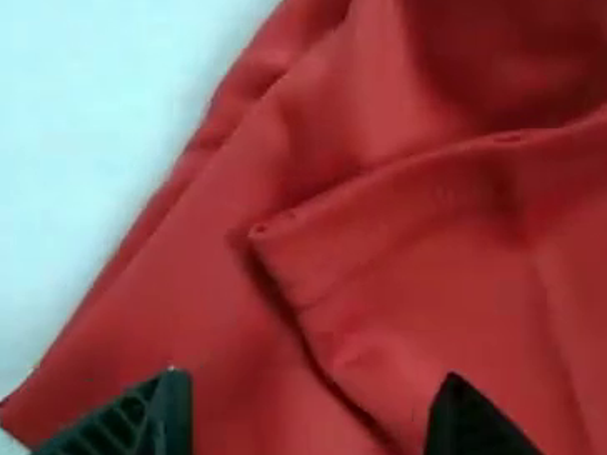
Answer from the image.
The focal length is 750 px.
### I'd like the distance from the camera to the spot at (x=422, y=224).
7.0 inches.

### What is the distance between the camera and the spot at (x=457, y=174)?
6.8 inches.

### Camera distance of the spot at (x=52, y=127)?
7.4 inches.

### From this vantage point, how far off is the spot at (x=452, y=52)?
6.8 inches.

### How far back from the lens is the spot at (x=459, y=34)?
6.8 inches.

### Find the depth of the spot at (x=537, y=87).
7.0 inches.

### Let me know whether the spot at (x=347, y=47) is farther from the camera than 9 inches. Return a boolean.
False

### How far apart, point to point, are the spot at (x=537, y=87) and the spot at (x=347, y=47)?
1.7 inches.

